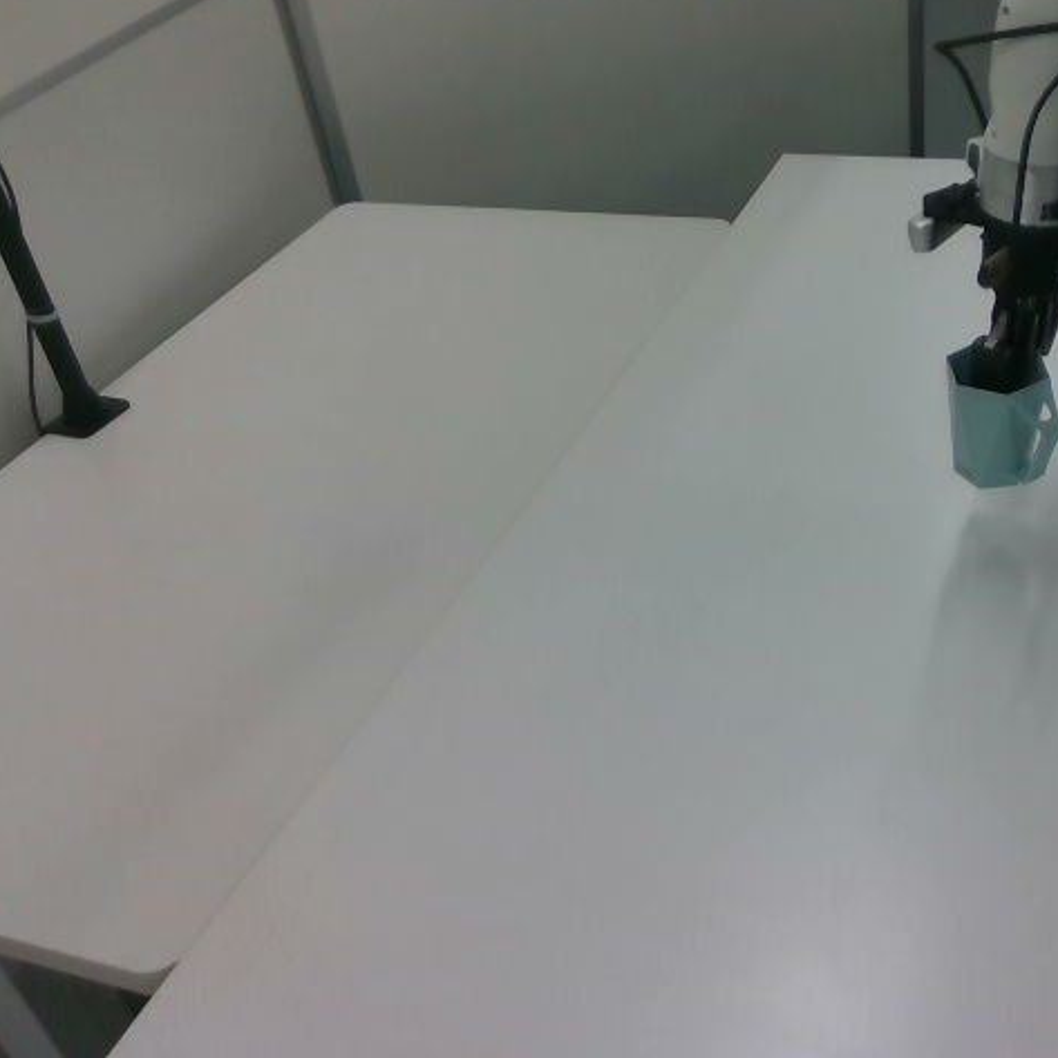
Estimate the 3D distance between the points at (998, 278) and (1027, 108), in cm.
14.0
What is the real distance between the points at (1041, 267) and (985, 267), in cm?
4.8
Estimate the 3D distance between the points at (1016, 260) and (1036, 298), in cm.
5.7
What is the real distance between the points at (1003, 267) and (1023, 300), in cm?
3.3
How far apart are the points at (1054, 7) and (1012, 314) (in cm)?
23.3
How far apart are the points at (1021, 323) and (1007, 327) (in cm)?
1.2
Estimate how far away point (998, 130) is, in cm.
99.8
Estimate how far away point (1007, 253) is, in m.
1.045
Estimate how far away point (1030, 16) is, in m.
0.935
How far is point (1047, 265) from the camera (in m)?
1.041
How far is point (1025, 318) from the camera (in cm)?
108.3
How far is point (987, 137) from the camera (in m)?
1.014
